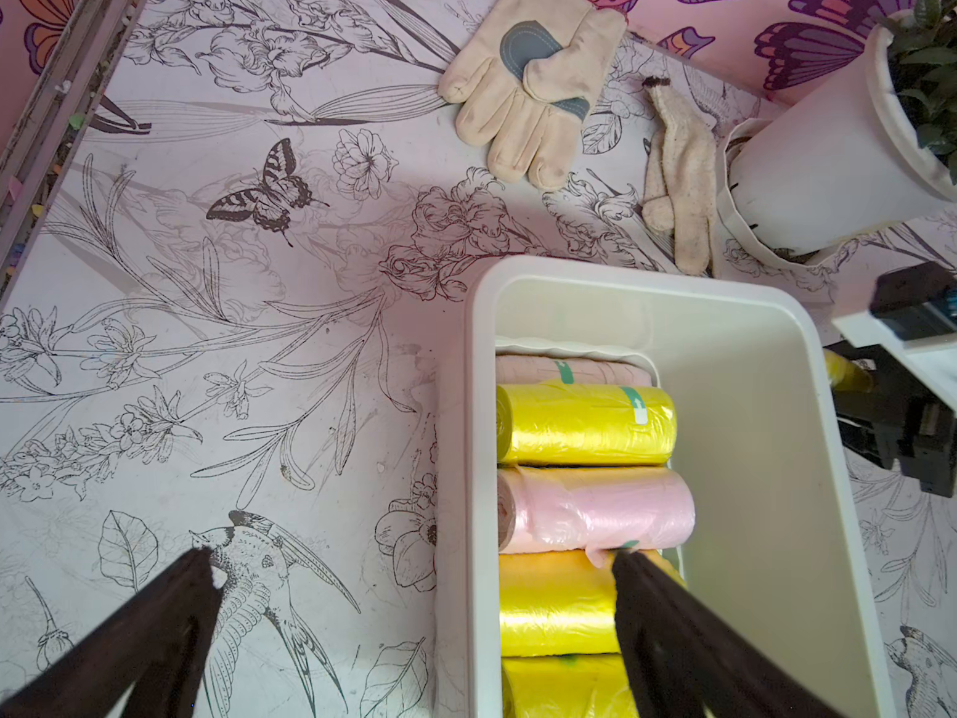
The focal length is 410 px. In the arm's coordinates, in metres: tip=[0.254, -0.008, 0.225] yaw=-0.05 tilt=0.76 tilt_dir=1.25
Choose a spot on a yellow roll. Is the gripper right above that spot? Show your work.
Yellow roll: pixel (561, 423)
Where the gripper would land: (344, 497)
Error right in the picture: about 0.123 m
Error up in the picture: about 0.044 m
Picture right, in the arm's axes = (cos(yaw), sin(yaw)) = (cos(-0.05), sin(-0.05)) = (0.999, -0.050)
Picture up, in the arm's axes = (-sin(yaw), cos(yaw)) = (0.050, 0.999)
Move = error right * picture right + error up * picture up = 0.123 * (0.999, -0.050) + 0.044 * (0.050, 0.999) = (0.125, 0.038) m
New position = tip + move = (0.254, -0.008) + (0.125, 0.038) = (0.379, 0.030) m
Distance to move = sqrt(0.125^2 + 0.038^2) = 0.131 m
Lined up (within 0.02 m)? 0.131 >= 0.02, so no
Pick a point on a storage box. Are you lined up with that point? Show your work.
Storage box: pixel (726, 341)
Where the gripper would land: (344, 497)
Error right in the picture: about 0.234 m
Error up in the picture: about 0.093 m
Picture right, in the arm's axes = (cos(yaw), sin(yaw)) = (cos(-0.05), sin(-0.05)) = (0.999, -0.050)
Picture up, in the arm's axes = (-sin(yaw), cos(yaw)) = (0.050, 0.999)
Move = error right * picture right + error up * picture up = 0.234 * (0.999, -0.050) + 0.093 * (0.050, 0.999) = (0.238, 0.081) m
New position = tip + move = (0.254, -0.008) + (0.238, 0.081) = (0.492, 0.073) m
Distance to move = sqrt(0.238^2 + 0.081^2) = 0.251 m
Lined up (within 0.02 m)? 0.251 >= 0.02, so no
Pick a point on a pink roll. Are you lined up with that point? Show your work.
Pink roll: pixel (594, 508)
Where the gripper would land: (344, 497)
Error right in the picture: about 0.140 m
Error up in the picture: about -0.003 m
Picture right, in the arm's axes = (cos(yaw), sin(yaw)) = (cos(-0.05), sin(-0.05)) = (0.999, -0.050)
Picture up, in the arm's axes = (-sin(yaw), cos(yaw)) = (0.050, 0.999)
Move = error right * picture right + error up * picture up = 0.140 * (0.999, -0.050) + (-0.003) * (0.050, 0.999) = (0.140, -0.010) m
New position = tip + move = (0.254, -0.008) + (0.140, -0.010) = (0.394, -0.018) m
Distance to move = sqrt(0.140^2 + (-0.010)^2) = 0.140 m
Lined up (within 0.02 m)? 0.140 >= 0.02, so no
